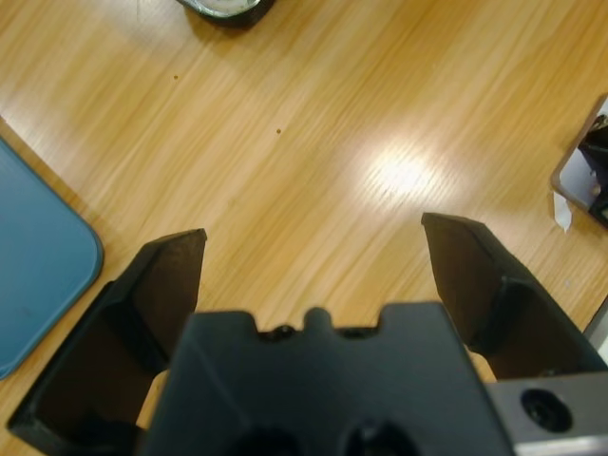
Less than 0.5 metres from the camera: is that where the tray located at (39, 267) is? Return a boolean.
true
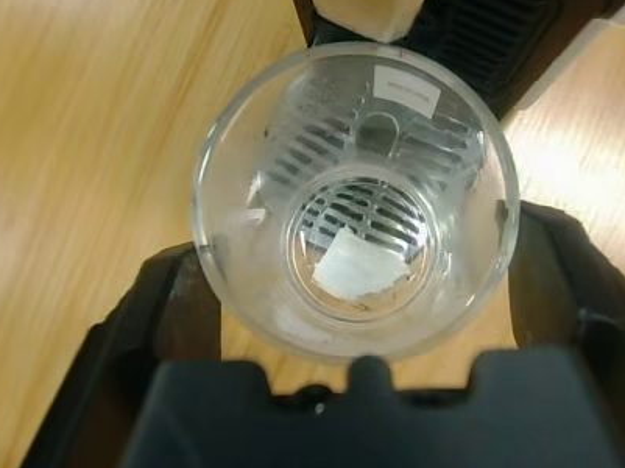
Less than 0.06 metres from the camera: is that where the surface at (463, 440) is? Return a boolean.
true
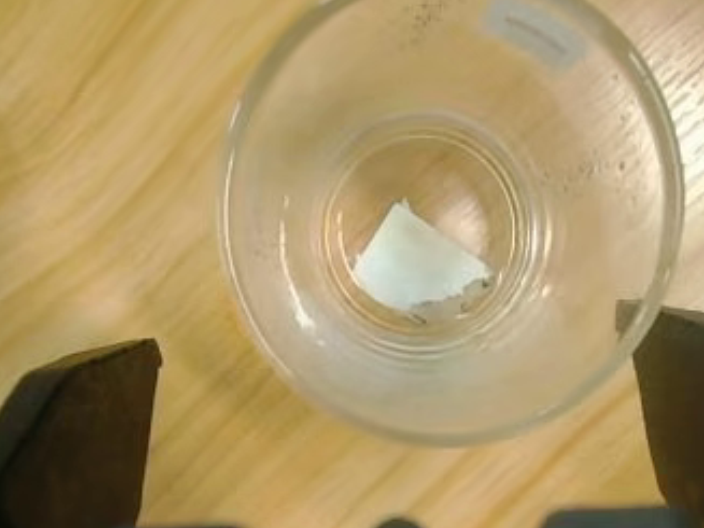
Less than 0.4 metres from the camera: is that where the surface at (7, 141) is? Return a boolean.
true
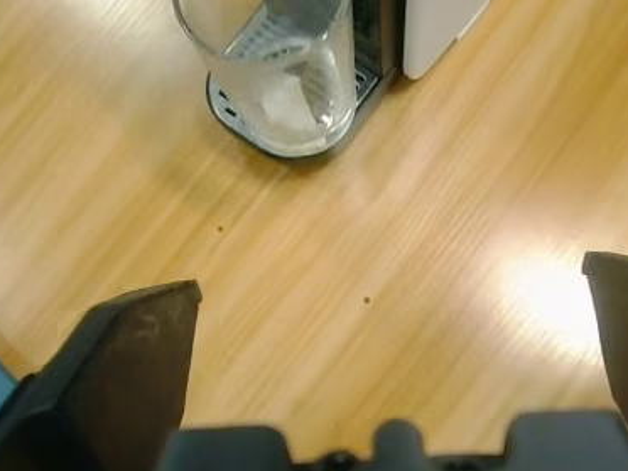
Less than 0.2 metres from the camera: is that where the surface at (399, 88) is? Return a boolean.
false
